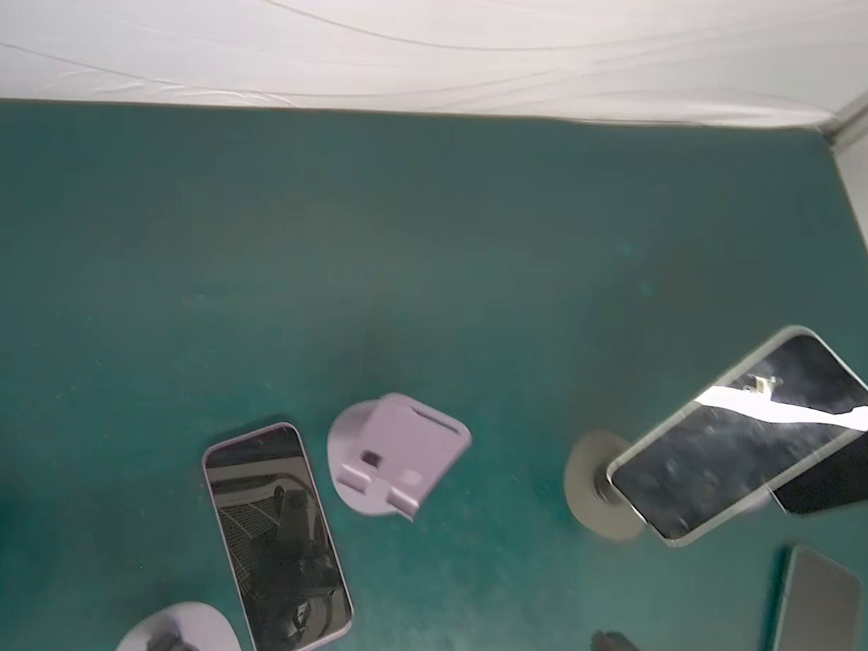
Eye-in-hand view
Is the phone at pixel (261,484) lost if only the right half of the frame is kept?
yes
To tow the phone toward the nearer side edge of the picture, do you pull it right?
no
